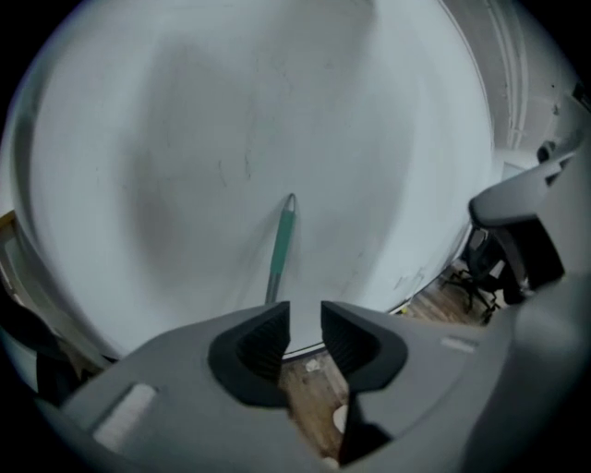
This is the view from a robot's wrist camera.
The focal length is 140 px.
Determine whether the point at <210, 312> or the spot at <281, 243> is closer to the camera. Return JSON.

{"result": "spot at <281, 243>"}

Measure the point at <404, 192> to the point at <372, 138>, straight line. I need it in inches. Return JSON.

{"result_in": 6.7}

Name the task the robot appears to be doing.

Probably picking up a pen

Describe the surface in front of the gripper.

A smooth white tabletop with faint marks

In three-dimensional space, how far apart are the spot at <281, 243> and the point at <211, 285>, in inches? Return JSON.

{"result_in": 6.1}

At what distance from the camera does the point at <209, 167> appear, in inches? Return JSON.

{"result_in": 5.8}

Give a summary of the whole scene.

A two-jawed gripper with dark, ridged tips is open over a white surface, where a slim green and grey pen-like object lies. Wooden flooring shows beyond the edge of the surface, and a dark office chair stands in the background on the right. The corners of the view are dark from the wide-angle lens.

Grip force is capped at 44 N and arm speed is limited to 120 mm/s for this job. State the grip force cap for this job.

44 N

